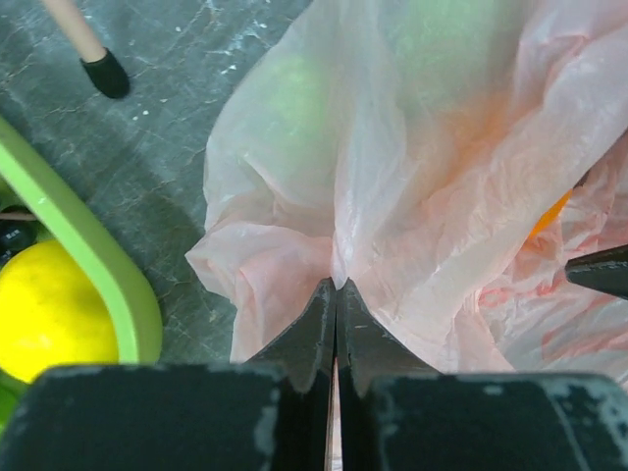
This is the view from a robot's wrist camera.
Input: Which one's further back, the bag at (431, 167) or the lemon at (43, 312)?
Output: That would be the lemon.
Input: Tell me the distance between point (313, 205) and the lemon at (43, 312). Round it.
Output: I get 14 cm.
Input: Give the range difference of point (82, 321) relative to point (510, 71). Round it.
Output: Around 5 cm deeper.
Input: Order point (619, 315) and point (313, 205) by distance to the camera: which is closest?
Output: Point (313, 205) is nearer the lens.
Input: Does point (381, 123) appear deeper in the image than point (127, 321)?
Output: No
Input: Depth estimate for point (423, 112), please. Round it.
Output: 16 cm.
